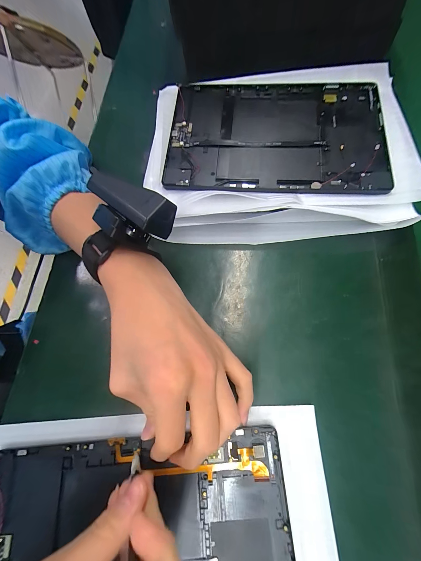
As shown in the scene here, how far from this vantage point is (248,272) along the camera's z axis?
0.817 feet

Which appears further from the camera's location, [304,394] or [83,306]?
[83,306]

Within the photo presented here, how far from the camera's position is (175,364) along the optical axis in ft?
0.467

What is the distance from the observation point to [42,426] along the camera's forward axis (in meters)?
0.199

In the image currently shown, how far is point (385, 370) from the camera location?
0.632 feet

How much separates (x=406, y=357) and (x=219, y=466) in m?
0.188

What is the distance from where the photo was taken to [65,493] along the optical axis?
176 millimetres

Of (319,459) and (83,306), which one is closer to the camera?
(319,459)

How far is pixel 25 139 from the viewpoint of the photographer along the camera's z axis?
0.734 ft

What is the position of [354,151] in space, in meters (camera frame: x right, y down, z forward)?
(0.150, -0.130, 0.251)

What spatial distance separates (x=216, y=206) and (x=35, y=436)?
0.269 meters

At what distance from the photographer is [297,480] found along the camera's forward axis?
0.170m

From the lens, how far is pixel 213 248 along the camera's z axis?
264 millimetres

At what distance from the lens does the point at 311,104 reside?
0.288 m

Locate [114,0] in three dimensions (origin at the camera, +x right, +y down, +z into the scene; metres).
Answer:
(-0.268, -0.782, 0.760)

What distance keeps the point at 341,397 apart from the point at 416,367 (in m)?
0.073

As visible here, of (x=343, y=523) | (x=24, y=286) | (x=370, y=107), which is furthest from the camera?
(x=24, y=286)

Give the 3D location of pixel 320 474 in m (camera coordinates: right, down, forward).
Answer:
(0.090, 0.158, 0.171)

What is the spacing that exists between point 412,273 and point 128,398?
286 millimetres

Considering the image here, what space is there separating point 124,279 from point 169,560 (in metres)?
0.171

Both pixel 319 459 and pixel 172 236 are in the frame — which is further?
pixel 172 236

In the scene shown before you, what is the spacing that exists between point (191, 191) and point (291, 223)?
0.114 metres

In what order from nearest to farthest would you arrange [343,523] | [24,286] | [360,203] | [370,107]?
[343,523] → [360,203] → [370,107] → [24,286]
